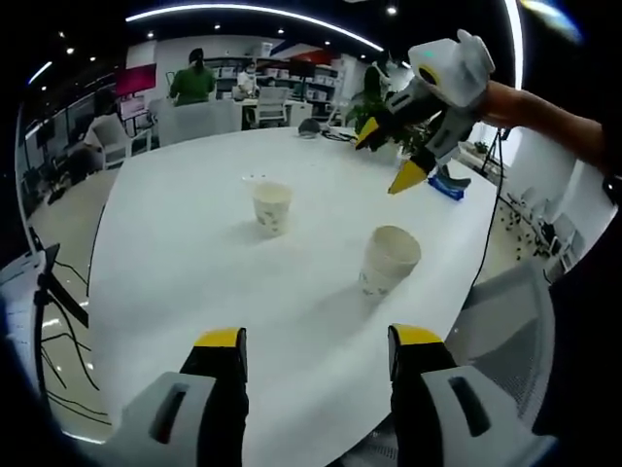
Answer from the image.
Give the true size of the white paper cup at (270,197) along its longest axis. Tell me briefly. 9.8cm.
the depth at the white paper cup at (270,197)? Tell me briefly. Roughly 35.9cm.
